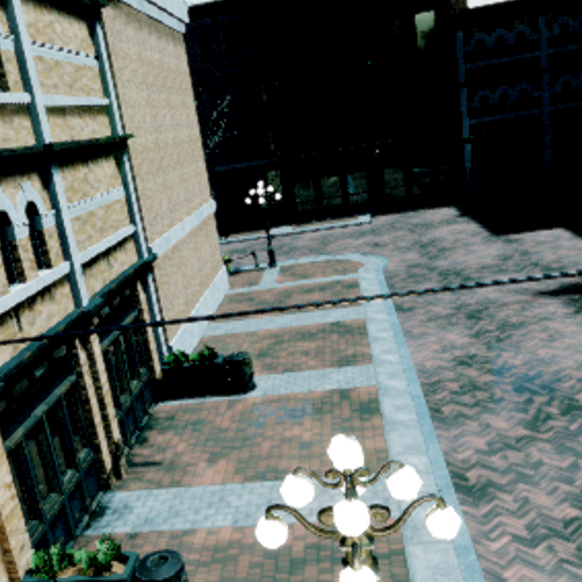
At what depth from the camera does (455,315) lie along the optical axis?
1915 cm

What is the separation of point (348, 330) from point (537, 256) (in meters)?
9.17

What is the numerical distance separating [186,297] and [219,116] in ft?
81.2

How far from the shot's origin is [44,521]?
9.45 metres

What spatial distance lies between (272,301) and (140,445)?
10297 millimetres

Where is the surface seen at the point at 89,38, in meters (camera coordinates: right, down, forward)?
(-4.32, -5.37, 13.72)

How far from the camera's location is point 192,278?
2042cm

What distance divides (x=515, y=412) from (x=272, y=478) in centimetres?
494

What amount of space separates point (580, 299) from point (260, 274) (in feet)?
40.8

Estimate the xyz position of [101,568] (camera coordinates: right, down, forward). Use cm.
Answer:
(-238, 348, 796)

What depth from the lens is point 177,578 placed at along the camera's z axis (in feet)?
26.0

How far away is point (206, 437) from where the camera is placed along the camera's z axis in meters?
13.4

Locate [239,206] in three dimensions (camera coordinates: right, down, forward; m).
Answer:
(-3.48, -5.46, 42.78)

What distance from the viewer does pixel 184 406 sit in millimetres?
15091

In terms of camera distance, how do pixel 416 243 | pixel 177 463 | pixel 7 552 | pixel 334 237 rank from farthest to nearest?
pixel 334 237, pixel 416 243, pixel 177 463, pixel 7 552

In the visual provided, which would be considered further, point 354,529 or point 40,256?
point 40,256

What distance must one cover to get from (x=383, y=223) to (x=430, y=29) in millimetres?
10460

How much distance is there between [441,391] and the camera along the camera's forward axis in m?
14.4

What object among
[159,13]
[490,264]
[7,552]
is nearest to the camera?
[7,552]

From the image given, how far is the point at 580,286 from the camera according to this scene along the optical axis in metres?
20.1

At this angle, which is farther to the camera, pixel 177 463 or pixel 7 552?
pixel 177 463

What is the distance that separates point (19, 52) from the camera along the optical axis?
10173 millimetres
